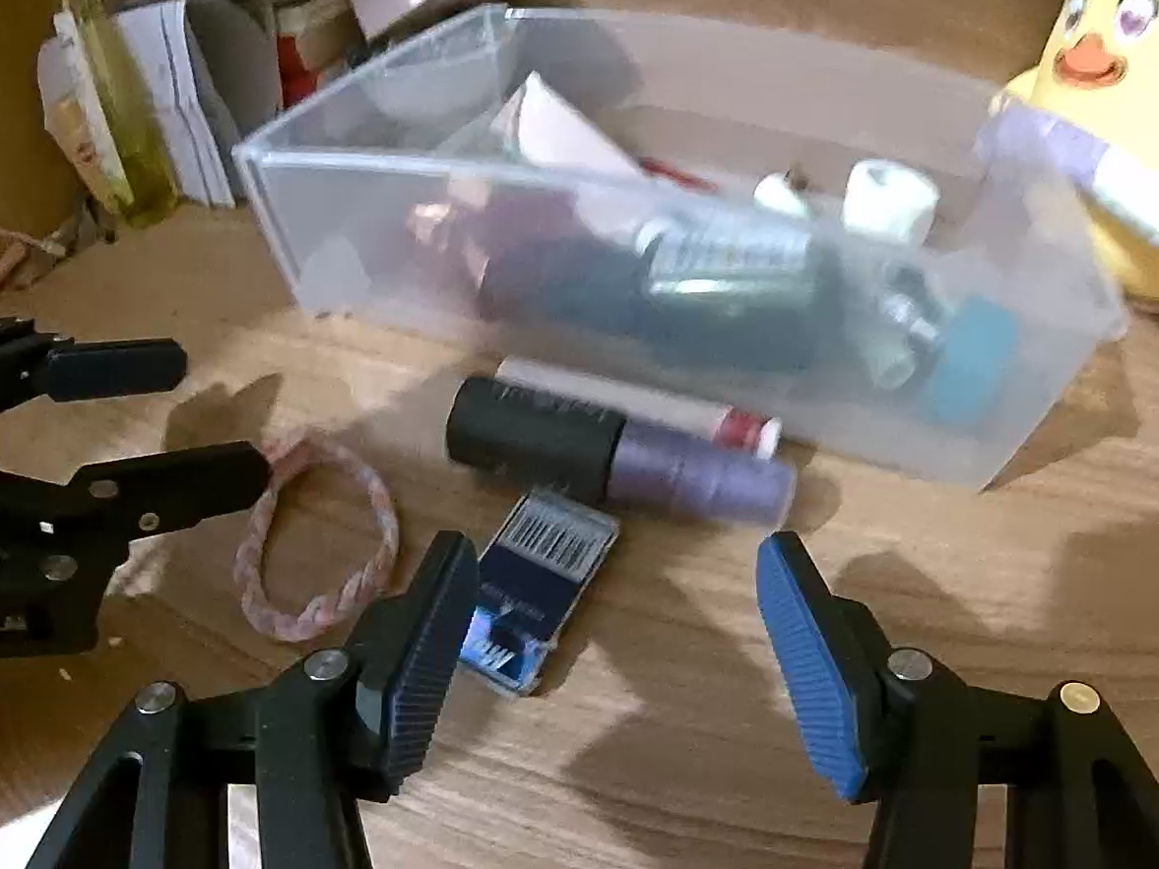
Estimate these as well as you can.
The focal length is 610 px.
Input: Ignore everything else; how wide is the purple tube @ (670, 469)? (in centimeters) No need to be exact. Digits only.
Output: 2
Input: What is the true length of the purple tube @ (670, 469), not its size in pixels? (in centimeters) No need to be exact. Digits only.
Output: 5
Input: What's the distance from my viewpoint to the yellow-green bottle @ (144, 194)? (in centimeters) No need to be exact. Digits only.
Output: 29
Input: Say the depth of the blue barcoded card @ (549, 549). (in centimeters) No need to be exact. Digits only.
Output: 15
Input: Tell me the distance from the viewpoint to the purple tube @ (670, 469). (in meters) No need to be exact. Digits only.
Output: 0.15
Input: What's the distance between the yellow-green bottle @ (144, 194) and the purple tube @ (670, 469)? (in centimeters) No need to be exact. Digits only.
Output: 37
